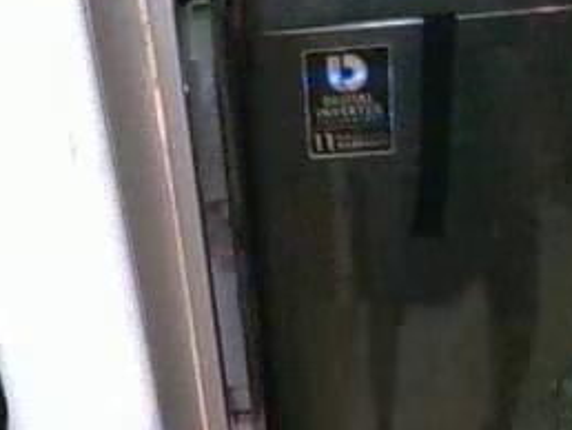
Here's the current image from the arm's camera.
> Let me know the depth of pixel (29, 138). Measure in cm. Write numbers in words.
Thirty-three centimetres.
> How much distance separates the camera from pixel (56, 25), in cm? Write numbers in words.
Thirty-one centimetres.
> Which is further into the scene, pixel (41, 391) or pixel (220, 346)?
Pixel (220, 346).
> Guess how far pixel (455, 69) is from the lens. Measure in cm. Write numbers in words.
Forty-nine centimetres.
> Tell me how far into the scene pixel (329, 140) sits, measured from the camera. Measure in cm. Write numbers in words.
Fifty centimetres.
